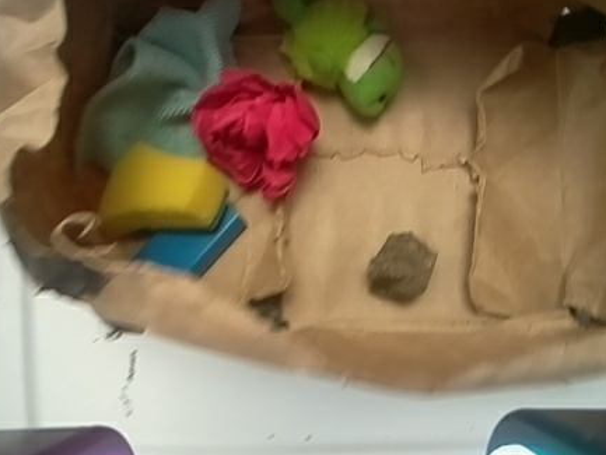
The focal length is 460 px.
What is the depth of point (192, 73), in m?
0.226
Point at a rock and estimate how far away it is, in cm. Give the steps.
Location: (400, 269)
Edges: (378, 252), (426, 289)
Apparent size = sqrt((426 - 378)^2 + (289 - 252)^2) = 61 px
Actual size ≈ 3.1 cm
Depth = focal length * actual size / apparent size = 460 * 3.1 / 61 = 23.4 cm
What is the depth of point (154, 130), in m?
0.243
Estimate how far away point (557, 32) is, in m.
0.246
